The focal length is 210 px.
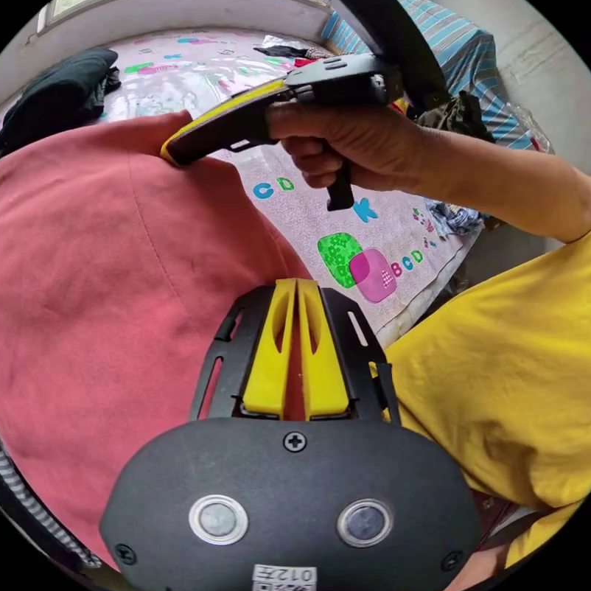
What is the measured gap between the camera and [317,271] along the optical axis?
410mm

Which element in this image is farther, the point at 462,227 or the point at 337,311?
the point at 462,227

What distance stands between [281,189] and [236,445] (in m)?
0.486

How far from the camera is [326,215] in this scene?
0.483m

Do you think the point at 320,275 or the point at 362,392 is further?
the point at 320,275

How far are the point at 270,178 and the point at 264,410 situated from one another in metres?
0.490

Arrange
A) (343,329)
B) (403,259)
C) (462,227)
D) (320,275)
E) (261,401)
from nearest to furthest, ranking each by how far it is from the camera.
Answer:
(261,401) < (343,329) < (320,275) < (403,259) < (462,227)

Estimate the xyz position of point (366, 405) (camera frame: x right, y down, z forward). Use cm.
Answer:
(2.4, 3.8, 6.3)

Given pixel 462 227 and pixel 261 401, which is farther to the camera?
pixel 462 227

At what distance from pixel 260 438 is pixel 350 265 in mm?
455

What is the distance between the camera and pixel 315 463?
44mm

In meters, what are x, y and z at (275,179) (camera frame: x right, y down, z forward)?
(-0.047, -0.273, 0.442)

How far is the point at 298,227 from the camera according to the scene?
426mm

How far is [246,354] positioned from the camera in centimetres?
7.8

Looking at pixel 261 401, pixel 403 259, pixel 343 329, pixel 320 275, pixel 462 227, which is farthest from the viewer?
pixel 462 227

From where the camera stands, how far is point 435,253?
2.124 ft

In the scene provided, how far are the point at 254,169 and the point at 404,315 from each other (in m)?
0.525

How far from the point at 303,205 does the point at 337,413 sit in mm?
463

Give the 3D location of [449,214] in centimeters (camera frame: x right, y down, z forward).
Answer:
(69.4, -35.1, 73.9)

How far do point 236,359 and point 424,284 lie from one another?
0.644 meters

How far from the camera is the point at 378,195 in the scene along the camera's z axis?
0.594 metres

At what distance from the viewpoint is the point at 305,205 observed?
0.458m

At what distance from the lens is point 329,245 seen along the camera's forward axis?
0.460 m
